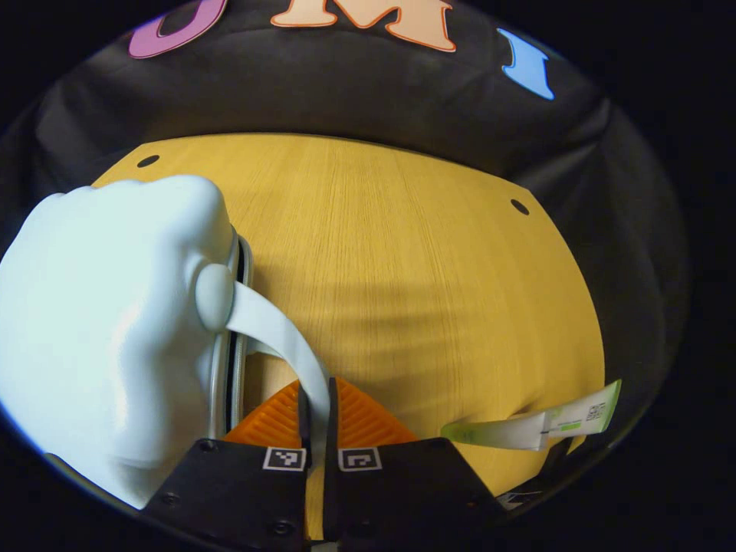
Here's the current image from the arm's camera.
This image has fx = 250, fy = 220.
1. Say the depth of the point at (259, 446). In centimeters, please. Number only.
6.3
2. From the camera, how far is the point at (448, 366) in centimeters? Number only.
23.7
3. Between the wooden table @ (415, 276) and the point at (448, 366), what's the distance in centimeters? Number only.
12.3
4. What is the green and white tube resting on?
The wooden surface.
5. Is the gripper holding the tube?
No, it isn't.
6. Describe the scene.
A gripper with orange fingers holds the strap-like handle of a large, pale blue-white object with a bumpy surface. Below is a yellowish wooden surface with a green and white tube on the right. Black fabric surrounds the far side, with colourful letters at the top.
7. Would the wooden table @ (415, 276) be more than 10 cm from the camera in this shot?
yep
